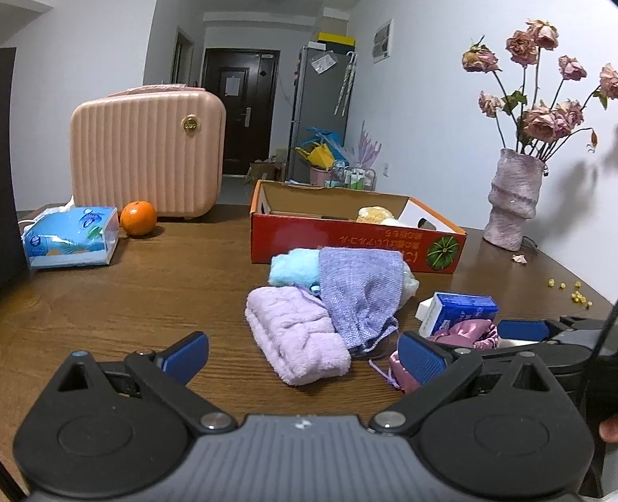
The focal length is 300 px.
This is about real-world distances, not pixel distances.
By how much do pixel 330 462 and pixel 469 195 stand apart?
1261mm

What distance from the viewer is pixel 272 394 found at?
208mm

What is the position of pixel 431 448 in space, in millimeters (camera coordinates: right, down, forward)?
(25, 39, 46)

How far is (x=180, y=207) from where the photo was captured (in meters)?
0.494

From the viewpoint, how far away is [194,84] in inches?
146.68

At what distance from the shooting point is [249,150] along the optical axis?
4.547 metres

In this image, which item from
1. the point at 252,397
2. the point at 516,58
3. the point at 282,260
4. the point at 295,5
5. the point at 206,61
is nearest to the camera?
the point at 252,397

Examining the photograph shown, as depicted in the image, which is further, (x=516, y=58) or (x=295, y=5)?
(x=295, y=5)

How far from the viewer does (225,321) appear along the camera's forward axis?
0.281m

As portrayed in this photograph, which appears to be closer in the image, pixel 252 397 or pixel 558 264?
pixel 252 397

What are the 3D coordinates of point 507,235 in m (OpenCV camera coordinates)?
(0.483, -0.043, 0.610)

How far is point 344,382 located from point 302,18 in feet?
15.858

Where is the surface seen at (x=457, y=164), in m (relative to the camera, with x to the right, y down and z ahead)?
(0.657, -0.387, 1.163)

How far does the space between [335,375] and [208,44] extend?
5.032m

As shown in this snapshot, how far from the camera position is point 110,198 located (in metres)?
0.458

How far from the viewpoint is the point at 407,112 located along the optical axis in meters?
1.609

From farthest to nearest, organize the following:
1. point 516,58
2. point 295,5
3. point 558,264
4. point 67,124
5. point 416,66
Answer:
1. point 295,5
2. point 67,124
3. point 416,66
4. point 558,264
5. point 516,58

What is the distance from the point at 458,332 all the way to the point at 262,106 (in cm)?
475.3

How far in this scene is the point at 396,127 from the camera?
177.3 cm

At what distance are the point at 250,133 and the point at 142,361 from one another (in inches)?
190.22

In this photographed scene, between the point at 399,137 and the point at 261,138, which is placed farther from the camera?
the point at 261,138

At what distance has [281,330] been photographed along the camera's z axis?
223mm
